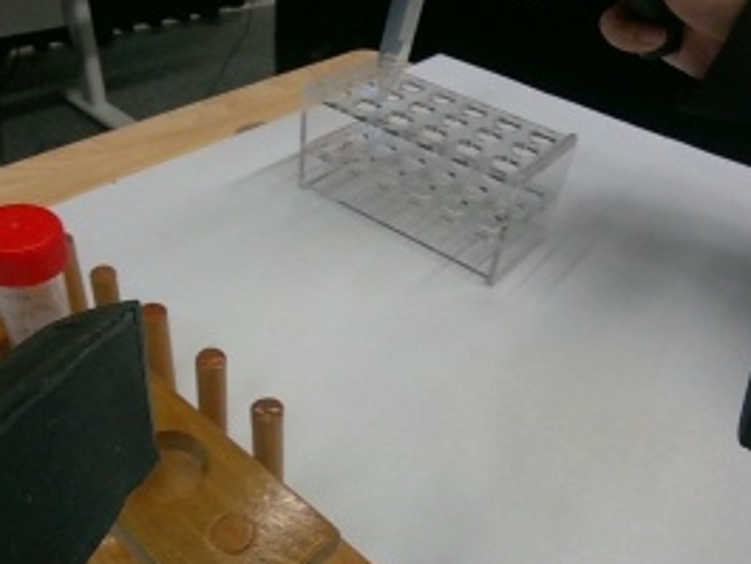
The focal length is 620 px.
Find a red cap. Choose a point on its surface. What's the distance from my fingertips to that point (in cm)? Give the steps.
Where the fingertips would meet: at (440, 345), depth ~ 11.4 cm
Red cap: at (15, 236), depth ~ 14.8 cm
Forward = object depth - fingertip depth = 14.8 - 11.4 = 3.4 cm
Right of the fingertips ~ -10.0 cm
Down from the fingertips ~ -2.4 cm
Straight-line distance = sqrt(forward**2 + right**2 + down**2) = sqrt(3.4**2 + (-10.0)**2 + (-2.4)**2) = 10.8 cm
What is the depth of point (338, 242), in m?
0.384
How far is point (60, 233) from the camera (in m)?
0.154
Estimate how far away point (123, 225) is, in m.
0.371
